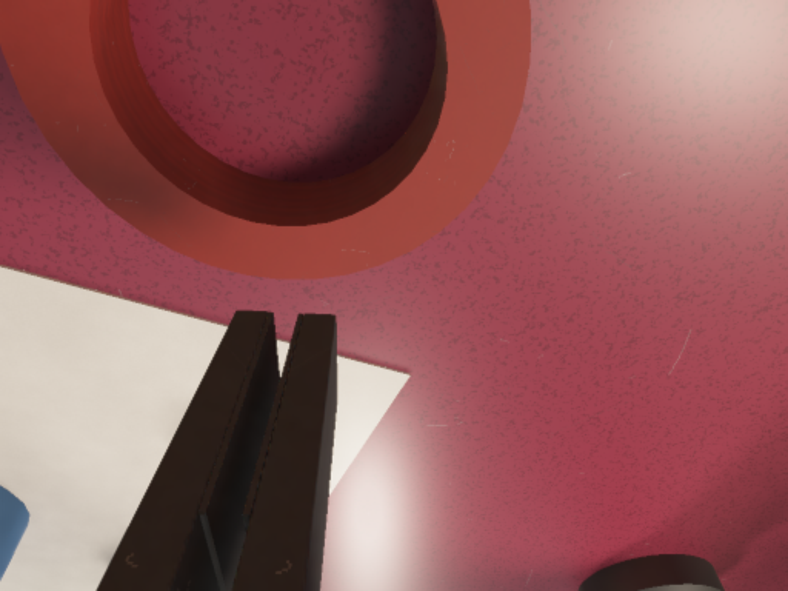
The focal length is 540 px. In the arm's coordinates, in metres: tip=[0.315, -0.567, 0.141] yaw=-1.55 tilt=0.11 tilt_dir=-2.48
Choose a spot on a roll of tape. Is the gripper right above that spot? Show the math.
Roll of tape: at (243, 210)
Going straight down, the gripper lands at: (308, 227)
Gap right in the picture ≈ -0.017 m
Gap up in the picture ≈ 0.002 m
Picture right, in the arm's axes = (cos(yaw), sin(yaw)) = (cos(-1.55), sin(-1.55)) = (0.021, -1.000)
Picture up, in the arm's axes = (-sin(yaw), cos(yaw)) = (1.000, 0.021)
Move = gap right × picture right + gap up × picture up = -0.017 × (0.021, -1.000) + 0.002 × (1.000, 0.021) = (0.002, 0.017) m
Goal = tip + move = (0.315, -0.567) + (0.002, 0.017) = (0.317, -0.550) m
Length of the move = √(0.002² + 0.017²) = 0.017 m
Lined up (within 0.02 m)? 0.017 < 0.02, so yes
